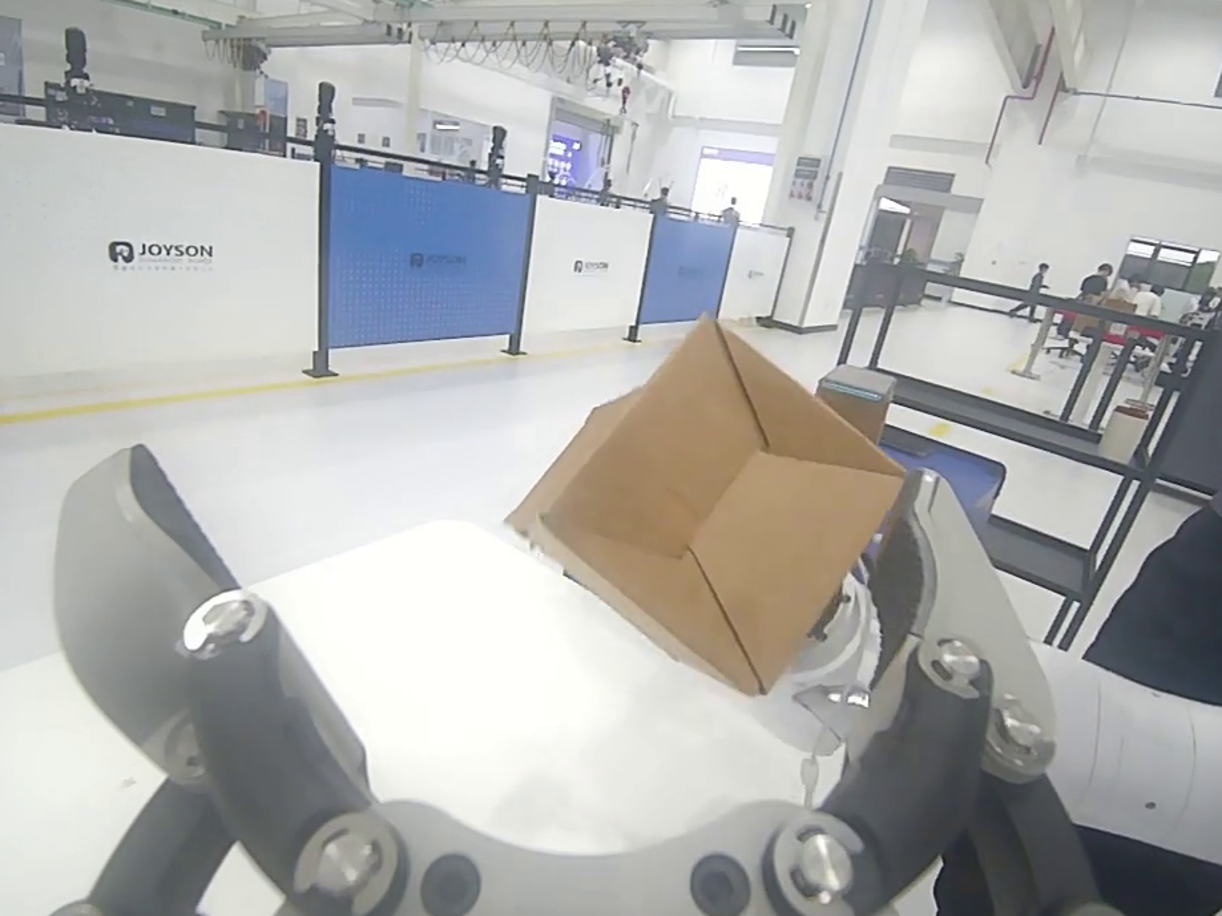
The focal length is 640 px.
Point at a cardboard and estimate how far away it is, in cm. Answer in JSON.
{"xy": [860, 395], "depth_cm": 71.0}
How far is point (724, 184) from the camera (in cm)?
647.9
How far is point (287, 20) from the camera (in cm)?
584.0
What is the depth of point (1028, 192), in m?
6.71
